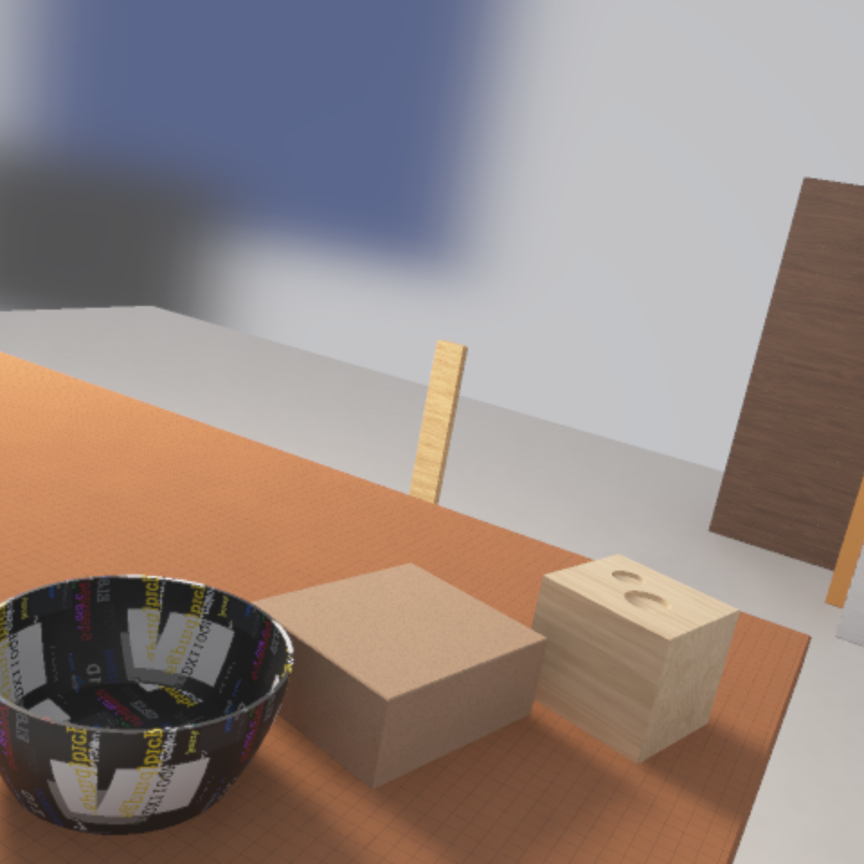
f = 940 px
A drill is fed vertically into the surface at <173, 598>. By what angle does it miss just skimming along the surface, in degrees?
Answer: 7
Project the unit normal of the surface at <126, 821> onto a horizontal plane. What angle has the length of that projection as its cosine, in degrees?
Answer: 26
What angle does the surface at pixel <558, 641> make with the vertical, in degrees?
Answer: 0
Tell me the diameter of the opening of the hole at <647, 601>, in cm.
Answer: 2.7
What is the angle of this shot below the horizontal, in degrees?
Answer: 15
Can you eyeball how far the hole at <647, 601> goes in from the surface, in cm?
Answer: 0.4
